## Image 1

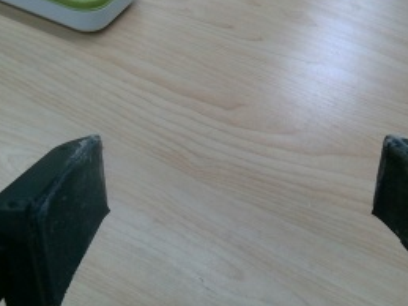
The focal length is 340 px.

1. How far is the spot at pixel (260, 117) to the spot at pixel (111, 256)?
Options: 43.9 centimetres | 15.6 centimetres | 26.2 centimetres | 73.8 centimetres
15.6 centimetres
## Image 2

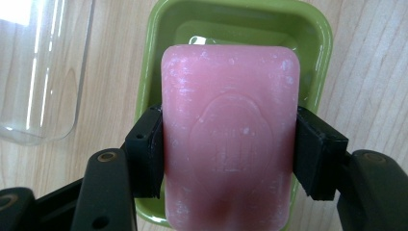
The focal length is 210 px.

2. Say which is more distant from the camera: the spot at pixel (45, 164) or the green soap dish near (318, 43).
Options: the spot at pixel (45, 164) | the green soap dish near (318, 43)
the spot at pixel (45, 164)
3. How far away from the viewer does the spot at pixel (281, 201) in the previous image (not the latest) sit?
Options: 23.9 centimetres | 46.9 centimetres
23.9 centimetres
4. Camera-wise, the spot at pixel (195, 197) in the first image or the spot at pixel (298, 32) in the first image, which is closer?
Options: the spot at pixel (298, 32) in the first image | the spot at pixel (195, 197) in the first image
the spot at pixel (195, 197) in the first image
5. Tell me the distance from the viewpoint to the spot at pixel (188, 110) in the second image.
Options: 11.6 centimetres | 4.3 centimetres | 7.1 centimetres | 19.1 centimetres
7.1 centimetres
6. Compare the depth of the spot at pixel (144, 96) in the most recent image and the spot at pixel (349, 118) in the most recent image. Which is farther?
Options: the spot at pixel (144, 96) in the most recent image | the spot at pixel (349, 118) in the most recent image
the spot at pixel (349, 118) in the most recent image
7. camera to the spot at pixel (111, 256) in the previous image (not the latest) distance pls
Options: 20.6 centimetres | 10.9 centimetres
20.6 centimetres
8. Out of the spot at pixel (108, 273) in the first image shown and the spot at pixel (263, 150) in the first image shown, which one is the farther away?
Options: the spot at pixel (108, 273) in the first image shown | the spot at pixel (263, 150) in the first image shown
the spot at pixel (263, 150) in the first image shown
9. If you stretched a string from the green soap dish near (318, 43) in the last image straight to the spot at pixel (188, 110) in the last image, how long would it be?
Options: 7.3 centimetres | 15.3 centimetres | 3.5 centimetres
7.3 centimetres
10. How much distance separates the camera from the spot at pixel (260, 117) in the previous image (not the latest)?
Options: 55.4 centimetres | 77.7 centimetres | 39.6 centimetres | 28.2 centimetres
28.2 centimetres
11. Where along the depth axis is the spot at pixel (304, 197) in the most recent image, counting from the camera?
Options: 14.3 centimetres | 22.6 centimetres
14.3 centimetres
